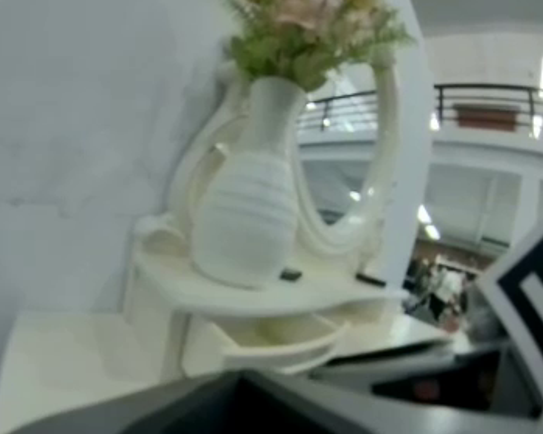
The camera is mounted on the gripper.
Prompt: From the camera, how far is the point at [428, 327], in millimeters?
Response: Approx. 618 mm.

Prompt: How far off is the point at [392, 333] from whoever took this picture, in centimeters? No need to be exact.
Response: Approx. 48 cm.

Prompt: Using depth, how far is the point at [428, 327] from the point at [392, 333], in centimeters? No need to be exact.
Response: Approx. 25 cm.

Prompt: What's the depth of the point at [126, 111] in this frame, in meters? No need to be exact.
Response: Approx. 0.23 m.

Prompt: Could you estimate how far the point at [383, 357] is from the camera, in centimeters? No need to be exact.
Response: Approx. 16 cm.

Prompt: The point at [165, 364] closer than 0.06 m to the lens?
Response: No.

